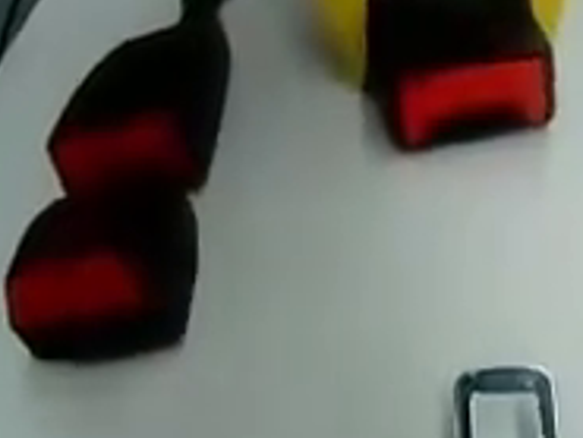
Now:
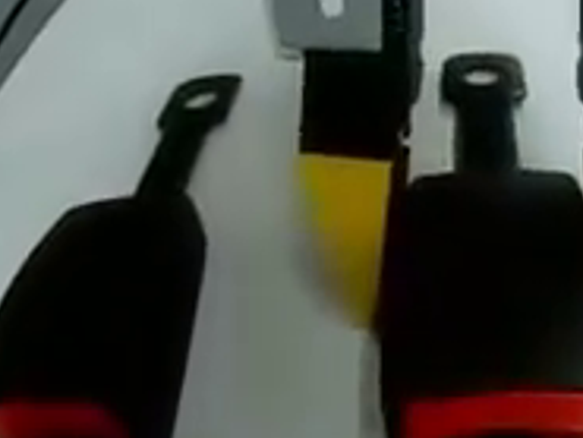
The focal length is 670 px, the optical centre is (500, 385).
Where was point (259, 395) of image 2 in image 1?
[276, 140]
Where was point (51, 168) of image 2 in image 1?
[91, 46]
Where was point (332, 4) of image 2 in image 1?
out of view
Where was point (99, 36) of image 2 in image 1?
out of view
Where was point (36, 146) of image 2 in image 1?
[74, 36]
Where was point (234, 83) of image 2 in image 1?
out of view
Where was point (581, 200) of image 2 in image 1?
out of view
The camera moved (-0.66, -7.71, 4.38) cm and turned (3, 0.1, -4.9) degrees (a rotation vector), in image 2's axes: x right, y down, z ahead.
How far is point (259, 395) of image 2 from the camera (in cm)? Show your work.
In image 1: (276, 140)
Lens distortion: too large to triangulate
Depth ~ 15.7 cm
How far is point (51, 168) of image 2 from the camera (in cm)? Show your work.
In image 1: (91, 46)
Lens distortion: too large to triangulate
Depth ~ 19.9 cm
